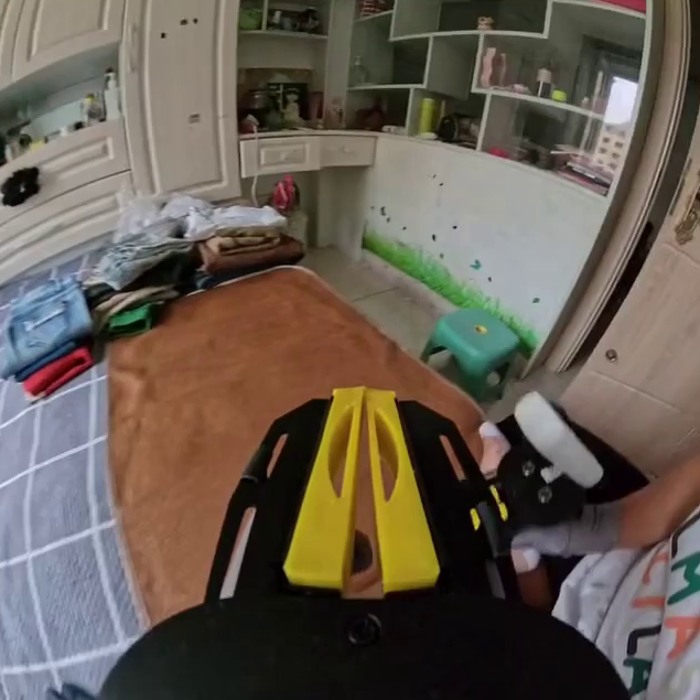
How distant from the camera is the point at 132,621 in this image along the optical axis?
0.36 m

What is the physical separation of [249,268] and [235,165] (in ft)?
3.77

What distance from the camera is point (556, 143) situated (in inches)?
56.08

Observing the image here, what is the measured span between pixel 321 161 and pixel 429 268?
4.118ft

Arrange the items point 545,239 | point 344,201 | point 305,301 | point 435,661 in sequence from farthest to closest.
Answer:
1. point 344,201
2. point 545,239
3. point 305,301
4. point 435,661

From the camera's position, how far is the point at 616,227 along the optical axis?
52.41 inches

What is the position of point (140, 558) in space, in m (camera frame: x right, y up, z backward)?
(-0.455, -0.419, -0.468)

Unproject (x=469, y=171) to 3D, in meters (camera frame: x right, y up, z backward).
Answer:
(0.789, 1.248, -1.857)

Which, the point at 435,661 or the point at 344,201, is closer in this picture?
the point at 435,661

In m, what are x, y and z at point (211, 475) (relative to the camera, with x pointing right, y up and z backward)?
(-0.334, -0.287, -0.651)

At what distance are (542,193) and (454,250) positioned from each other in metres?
0.81

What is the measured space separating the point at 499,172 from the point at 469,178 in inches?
9.72

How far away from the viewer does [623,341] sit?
3.655 feet

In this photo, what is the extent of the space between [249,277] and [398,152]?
180.9cm

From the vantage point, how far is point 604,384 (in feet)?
4.16

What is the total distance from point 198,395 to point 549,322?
1.97 meters

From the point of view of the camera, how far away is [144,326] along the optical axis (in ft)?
3.52

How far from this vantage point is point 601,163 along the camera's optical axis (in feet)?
3.96

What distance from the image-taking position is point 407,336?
90.08 inches

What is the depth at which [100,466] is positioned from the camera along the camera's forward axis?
627 mm

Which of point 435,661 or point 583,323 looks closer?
point 435,661

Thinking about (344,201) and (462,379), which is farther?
(344,201)

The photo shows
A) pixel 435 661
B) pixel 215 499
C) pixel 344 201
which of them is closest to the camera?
pixel 435 661
